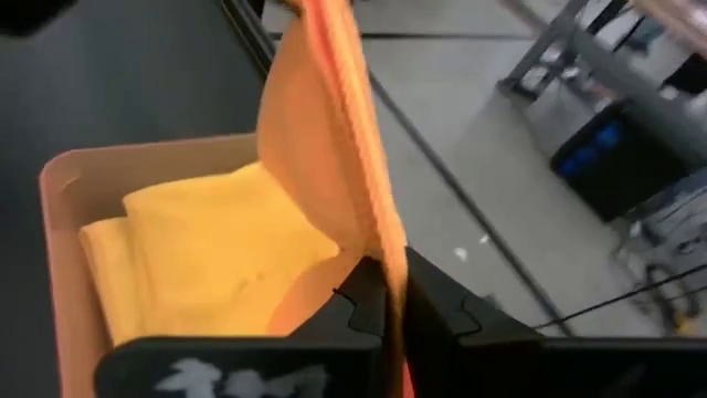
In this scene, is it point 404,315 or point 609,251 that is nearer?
point 404,315

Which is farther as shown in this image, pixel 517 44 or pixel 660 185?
pixel 517 44

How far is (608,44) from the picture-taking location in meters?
1.851

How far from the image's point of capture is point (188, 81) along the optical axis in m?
0.265

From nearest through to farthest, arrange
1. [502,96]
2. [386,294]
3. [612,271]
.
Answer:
1. [386,294]
2. [612,271]
3. [502,96]

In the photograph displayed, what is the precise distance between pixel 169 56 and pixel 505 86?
85.93 inches

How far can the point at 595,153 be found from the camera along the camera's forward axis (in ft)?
6.251

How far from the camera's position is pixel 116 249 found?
18.3 cm

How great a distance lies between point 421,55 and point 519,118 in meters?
0.668

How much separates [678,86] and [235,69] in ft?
7.082

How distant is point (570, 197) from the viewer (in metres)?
1.890

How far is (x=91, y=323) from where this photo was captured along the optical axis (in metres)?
0.173

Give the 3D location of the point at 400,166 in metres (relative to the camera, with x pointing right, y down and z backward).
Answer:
(0.186, -0.143, -1.501)

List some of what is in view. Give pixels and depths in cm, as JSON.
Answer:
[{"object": "folded yellow towel", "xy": [210, 254], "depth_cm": 18.5}]

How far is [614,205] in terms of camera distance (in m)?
1.924

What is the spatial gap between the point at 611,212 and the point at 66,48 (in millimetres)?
2344

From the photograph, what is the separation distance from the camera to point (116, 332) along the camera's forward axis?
168 mm

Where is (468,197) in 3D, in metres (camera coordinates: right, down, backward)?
(0.499, -0.014, -1.581)
